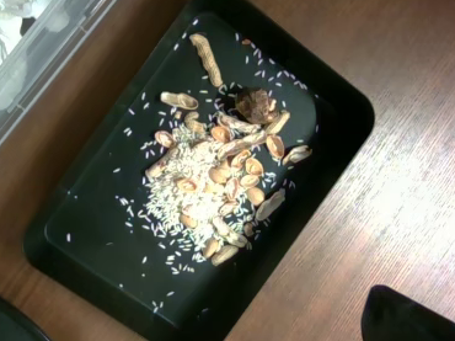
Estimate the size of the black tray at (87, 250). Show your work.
Actual size ≈ 27.8 cm
Opposite edges: (106, 310), (296, 43)
Size in the image = √((296 − 106)² + (310 − 43)²) = 328 px
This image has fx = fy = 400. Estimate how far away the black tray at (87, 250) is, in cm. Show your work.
Depth = focal length × actual size / size in the image = 400 × 27.8 / 328 = 33.9 cm
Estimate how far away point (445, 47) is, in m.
0.379
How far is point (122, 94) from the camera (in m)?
0.342
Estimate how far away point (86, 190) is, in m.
0.353
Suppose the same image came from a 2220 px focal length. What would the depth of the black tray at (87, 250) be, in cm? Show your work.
Depth = focal length × actual size / size in the image = 2220 × 27.8 / 328 = 188.2 cm
